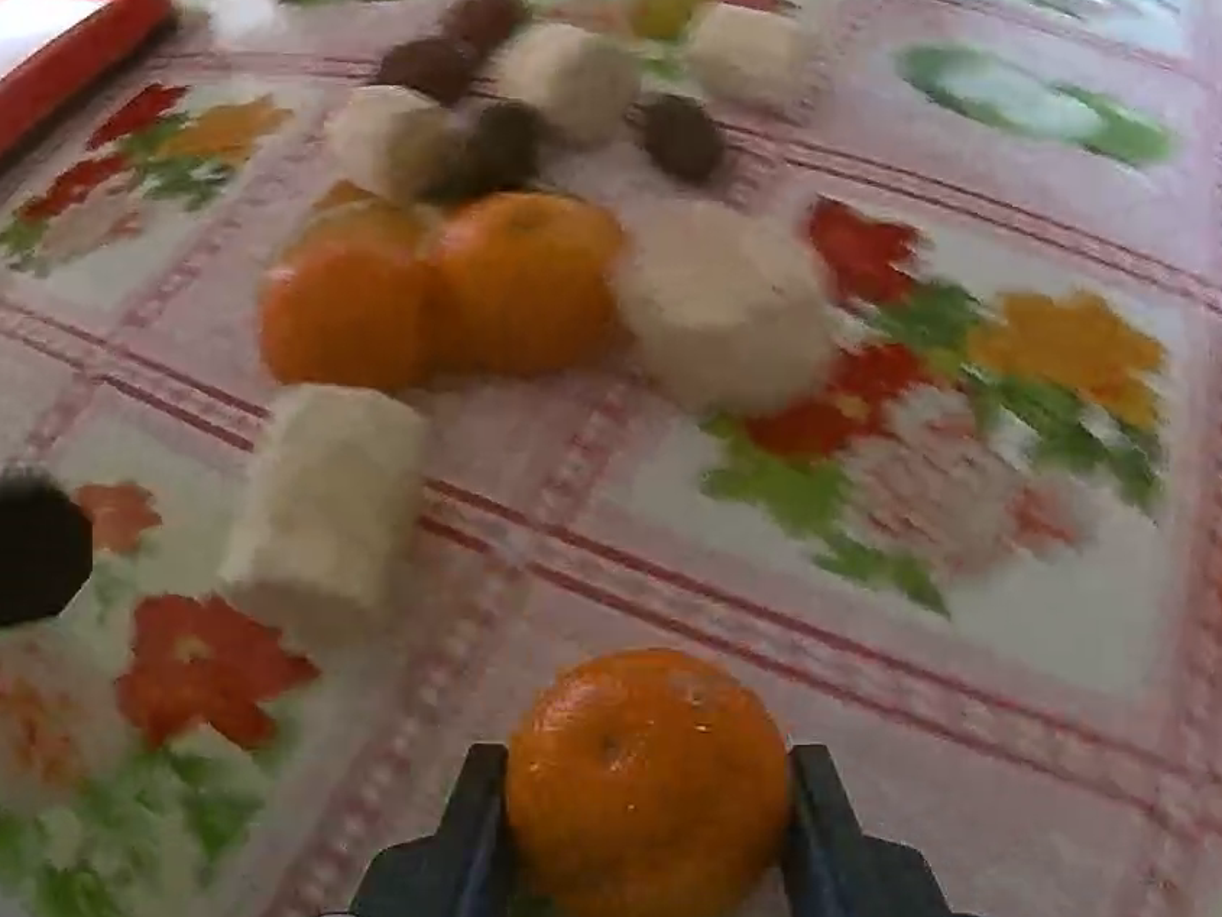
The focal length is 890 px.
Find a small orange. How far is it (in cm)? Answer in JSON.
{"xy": [651, 780], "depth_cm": 9.7}
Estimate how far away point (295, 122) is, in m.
0.227
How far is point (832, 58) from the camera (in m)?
0.228
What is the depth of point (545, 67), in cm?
18.9
